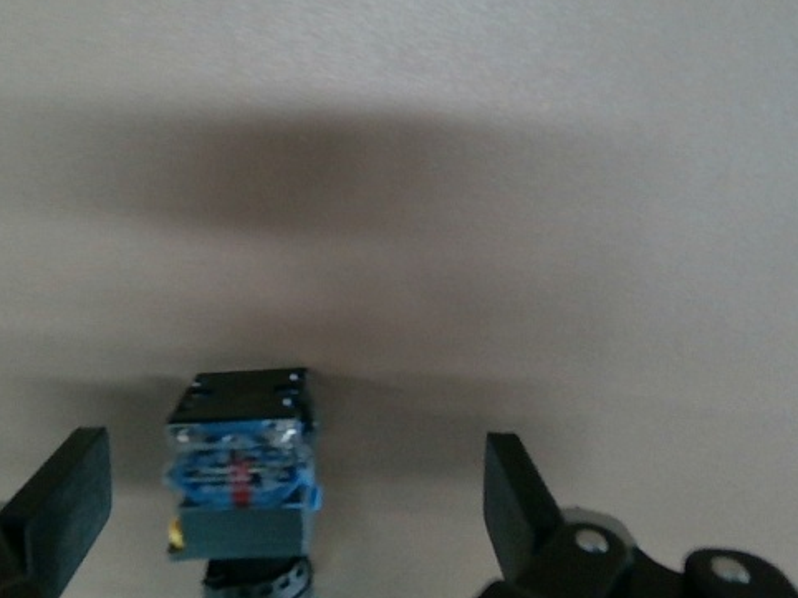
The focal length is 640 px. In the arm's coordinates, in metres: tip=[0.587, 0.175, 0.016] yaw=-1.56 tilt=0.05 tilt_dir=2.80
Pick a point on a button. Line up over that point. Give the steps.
Button: at (239, 476)
Going straight down, the gripper lands at: (303, 447)
Error right in the image ~ -0.016 m
Error up in the image ~ -0.004 m
Image right, in the arm's axes = (cos(yaw), sin(yaw)) = (cos(-1.56), sin(-1.56)) = (0.011, -1.000)
Image up, in the arm's axes = (-sin(yaw), cos(yaw)) = (1.000, 0.011)
Move = error right * image right + error up * image up = -0.016 * (0.011, -1.000) + (-0.004) * (1.000, 0.011) = (-0.004, 0.016) m
Target = tip + move = (0.587, 0.175) + (-0.004, 0.016) = (0.583, 0.191) m
Length of the move = sqrt((-0.004)**2 + 0.016**2) = 0.016 m
Already lined up (within 0.02 m)? 0.016 < 0.02, so yes
